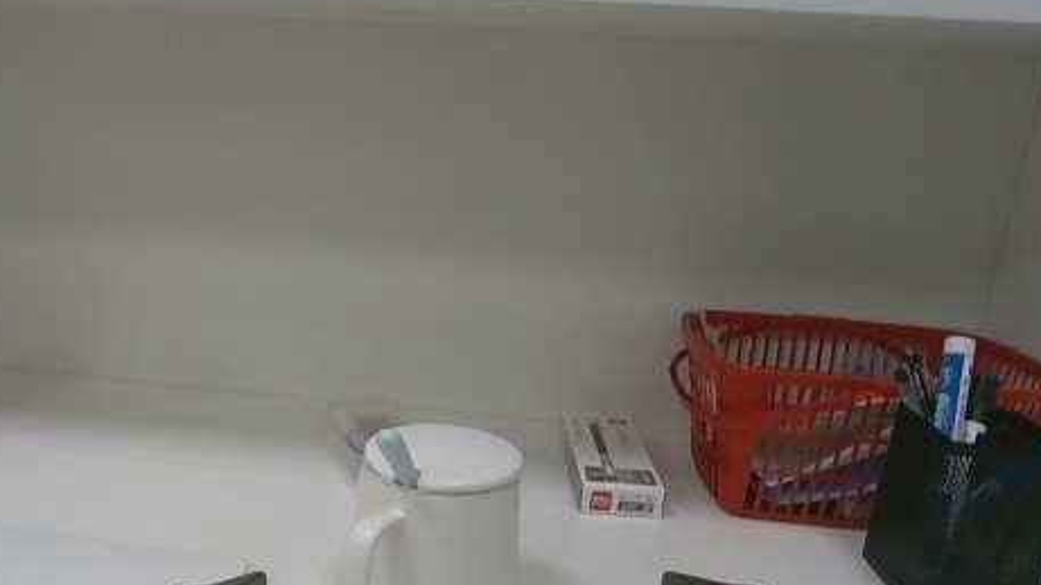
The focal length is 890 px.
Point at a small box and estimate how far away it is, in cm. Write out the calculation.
Pixel: (615, 477)
Opposite edges: (567, 467), (653, 467)
Apparent size = 653 - 567 = 86 px
Physical size ≈ 6.3 cm
Distance from the camera = focal length * physical size / apparent size = 890 * 6.3 / 86 = 65.2 cm
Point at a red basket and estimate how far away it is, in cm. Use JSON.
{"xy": [791, 396], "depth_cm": 58.6}
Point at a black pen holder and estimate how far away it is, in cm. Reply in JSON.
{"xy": [967, 520], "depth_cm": 50.8}
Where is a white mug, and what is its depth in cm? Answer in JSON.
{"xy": [434, 538], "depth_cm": 44.2}
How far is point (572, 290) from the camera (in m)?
0.766
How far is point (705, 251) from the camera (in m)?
0.742
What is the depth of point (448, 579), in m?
0.450
